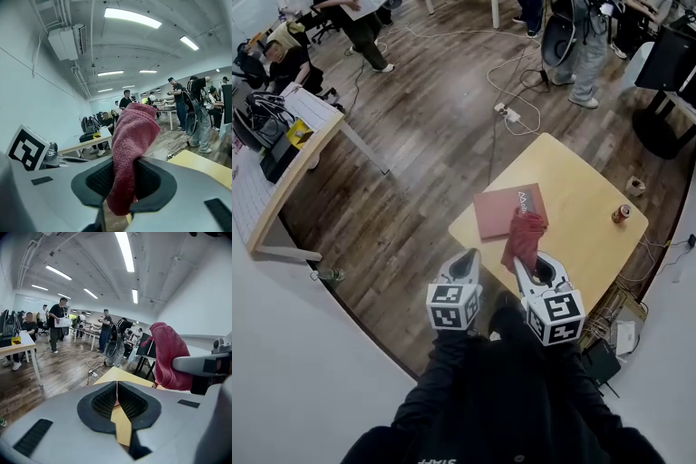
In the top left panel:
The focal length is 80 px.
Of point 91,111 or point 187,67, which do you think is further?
point 91,111

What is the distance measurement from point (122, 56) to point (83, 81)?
7.182 ft

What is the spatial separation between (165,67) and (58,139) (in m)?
6.291

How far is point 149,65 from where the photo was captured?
4193 mm

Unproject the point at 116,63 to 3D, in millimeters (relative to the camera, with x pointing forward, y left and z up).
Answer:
(3770, 60, 2875)

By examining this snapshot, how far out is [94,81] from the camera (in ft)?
17.859

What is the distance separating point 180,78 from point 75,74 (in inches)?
210.61

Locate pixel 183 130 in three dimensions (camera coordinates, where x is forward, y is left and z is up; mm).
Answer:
(1911, -2208, -483)

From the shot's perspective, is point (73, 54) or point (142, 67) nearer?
point (73, 54)

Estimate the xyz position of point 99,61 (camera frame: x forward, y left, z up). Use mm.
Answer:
(3337, 881, 2665)

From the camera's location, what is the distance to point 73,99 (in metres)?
3.187

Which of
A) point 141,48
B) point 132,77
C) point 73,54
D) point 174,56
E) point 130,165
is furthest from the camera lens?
point 132,77

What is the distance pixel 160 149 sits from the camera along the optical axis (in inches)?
60.58

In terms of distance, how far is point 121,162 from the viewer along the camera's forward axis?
0.260 feet

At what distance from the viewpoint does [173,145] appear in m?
1.496

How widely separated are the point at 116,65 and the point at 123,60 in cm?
60.0

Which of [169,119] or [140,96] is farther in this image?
[140,96]

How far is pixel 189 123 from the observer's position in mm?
1170

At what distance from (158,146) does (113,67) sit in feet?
15.019

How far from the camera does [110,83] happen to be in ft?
18.002

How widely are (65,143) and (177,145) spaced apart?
258.9 cm

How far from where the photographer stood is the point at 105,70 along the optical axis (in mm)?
4264

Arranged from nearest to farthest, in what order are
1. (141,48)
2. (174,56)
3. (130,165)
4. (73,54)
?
(130,165) → (73,54) → (141,48) → (174,56)
